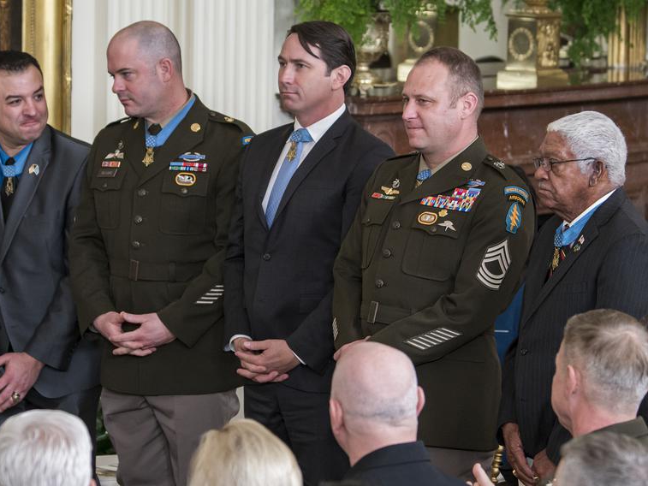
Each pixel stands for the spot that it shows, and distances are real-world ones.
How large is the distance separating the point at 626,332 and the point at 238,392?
613 cm

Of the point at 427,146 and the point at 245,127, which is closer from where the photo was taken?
the point at 427,146

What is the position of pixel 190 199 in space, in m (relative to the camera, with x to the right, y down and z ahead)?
(-0.47, -0.15, 7.94)

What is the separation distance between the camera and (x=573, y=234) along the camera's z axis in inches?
279

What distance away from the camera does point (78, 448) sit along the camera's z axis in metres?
4.47

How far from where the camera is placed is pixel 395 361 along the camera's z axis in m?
5.07

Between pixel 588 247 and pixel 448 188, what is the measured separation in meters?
0.47

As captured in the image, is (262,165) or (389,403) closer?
(389,403)

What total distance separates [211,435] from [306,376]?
3.08m

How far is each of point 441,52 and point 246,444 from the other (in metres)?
2.93

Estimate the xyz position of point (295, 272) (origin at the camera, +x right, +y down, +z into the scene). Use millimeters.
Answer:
(-96, 100, 7562)

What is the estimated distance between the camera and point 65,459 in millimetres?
4423

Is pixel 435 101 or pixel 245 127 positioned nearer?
pixel 435 101

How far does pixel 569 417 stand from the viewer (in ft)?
18.2

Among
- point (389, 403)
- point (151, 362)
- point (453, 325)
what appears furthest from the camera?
point (151, 362)

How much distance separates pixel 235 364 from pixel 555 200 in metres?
1.58

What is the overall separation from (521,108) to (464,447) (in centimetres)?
641

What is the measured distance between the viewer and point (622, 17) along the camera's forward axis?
609 inches

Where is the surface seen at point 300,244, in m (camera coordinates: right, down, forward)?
(-0.08, 0.00, 7.56)

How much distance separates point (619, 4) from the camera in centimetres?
1476

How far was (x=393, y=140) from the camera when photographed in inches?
474

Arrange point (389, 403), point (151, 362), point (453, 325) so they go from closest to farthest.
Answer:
point (389, 403) → point (453, 325) → point (151, 362)

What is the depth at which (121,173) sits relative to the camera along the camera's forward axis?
8.11 meters
